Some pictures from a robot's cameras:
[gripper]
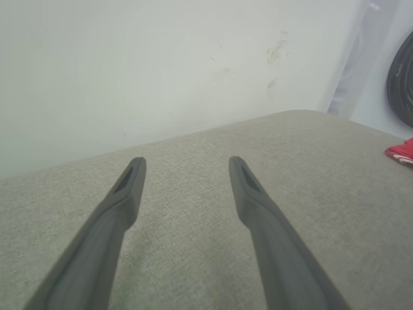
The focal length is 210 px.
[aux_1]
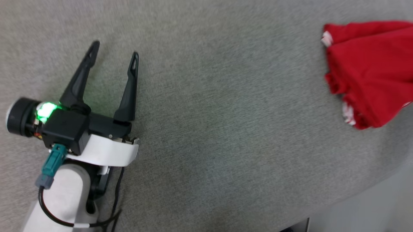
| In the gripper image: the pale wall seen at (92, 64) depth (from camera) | 341mm |
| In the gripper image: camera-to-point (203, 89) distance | 513mm |
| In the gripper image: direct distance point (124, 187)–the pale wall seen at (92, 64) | 352mm |
